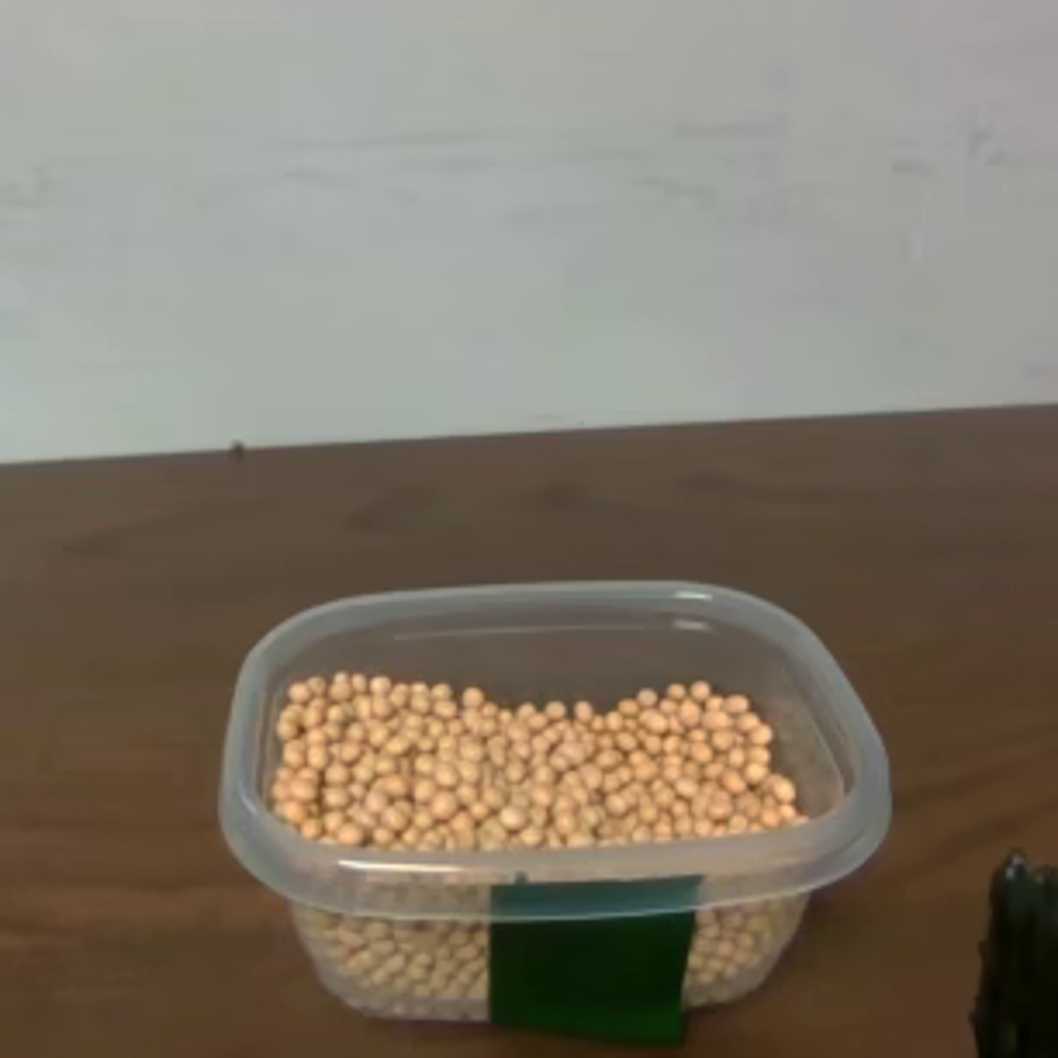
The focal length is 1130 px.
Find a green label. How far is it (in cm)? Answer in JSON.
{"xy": [589, 969], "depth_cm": 26.4}
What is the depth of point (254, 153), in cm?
53.9
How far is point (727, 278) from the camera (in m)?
0.57
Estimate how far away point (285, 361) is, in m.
0.59
